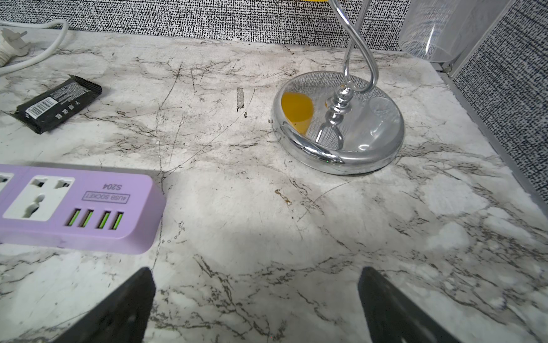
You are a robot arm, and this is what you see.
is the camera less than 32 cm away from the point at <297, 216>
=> yes
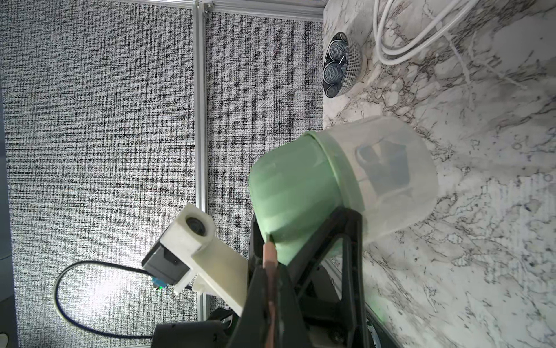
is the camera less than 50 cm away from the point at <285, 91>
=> no
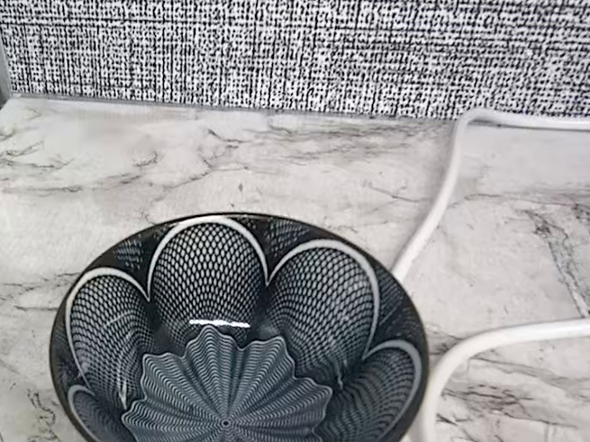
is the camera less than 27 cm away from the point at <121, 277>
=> yes
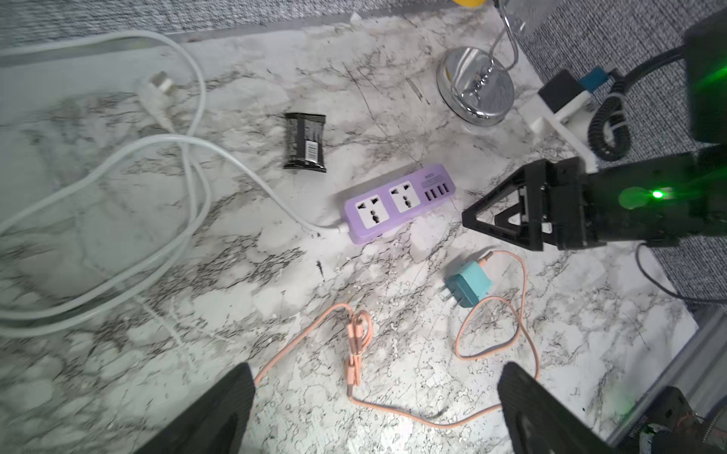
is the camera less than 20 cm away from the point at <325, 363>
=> no
